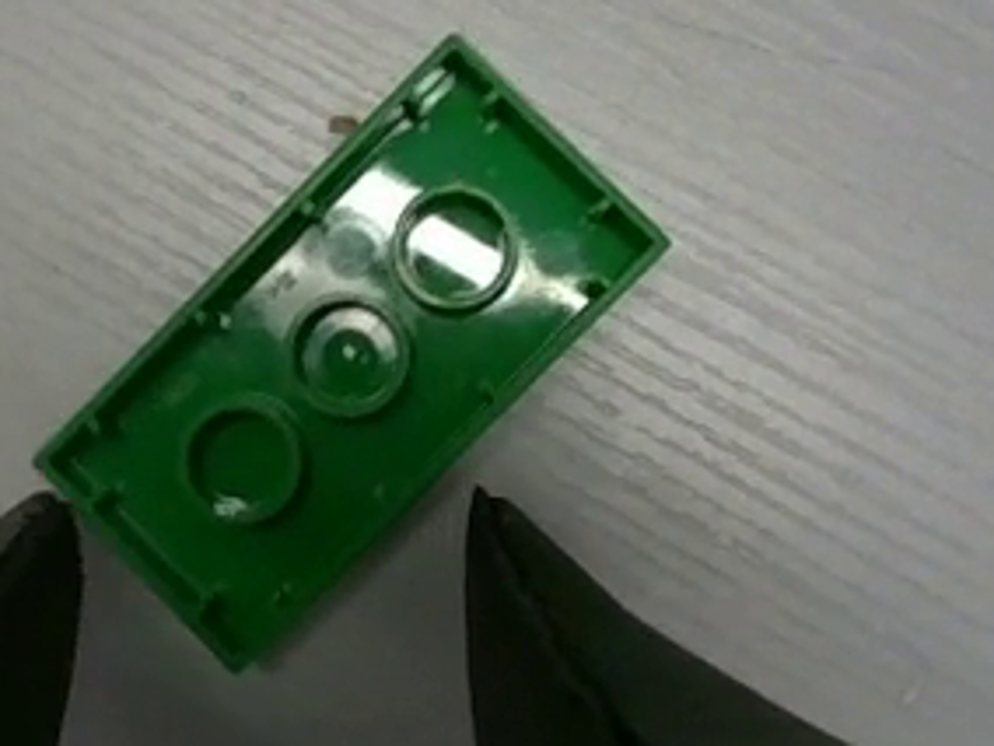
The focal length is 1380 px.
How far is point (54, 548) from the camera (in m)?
0.135
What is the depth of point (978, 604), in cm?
14.8
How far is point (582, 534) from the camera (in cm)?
15.2
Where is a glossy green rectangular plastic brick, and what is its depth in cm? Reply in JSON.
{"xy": [453, 250], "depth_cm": 13.9}
